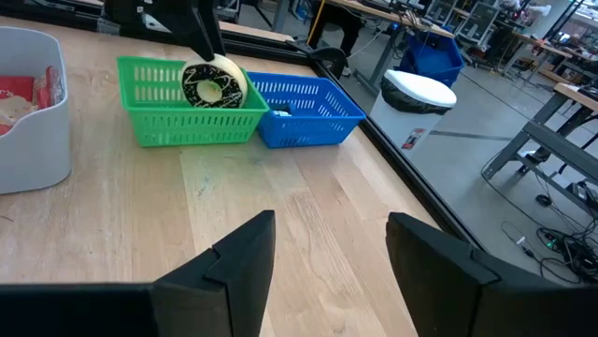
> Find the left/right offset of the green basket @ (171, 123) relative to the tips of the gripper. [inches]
left: 5.8 inches
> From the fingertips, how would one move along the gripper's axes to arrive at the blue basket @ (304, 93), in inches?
left: 0.2 inches / up: 0.1 inches / forward: 15.5 inches
